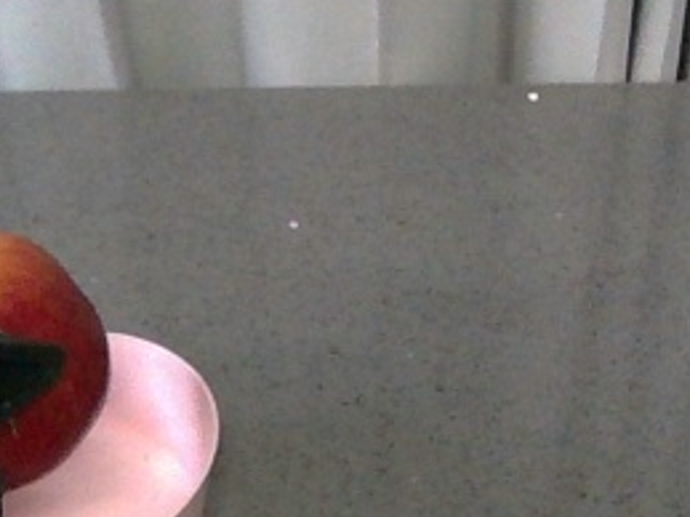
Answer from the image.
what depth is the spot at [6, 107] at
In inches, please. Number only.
28.7
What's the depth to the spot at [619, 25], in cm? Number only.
68.1
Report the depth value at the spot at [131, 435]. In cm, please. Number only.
43.3
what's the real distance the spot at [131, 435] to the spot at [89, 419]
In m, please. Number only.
0.072
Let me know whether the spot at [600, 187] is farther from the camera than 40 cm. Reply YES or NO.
YES
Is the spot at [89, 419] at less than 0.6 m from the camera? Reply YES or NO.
YES
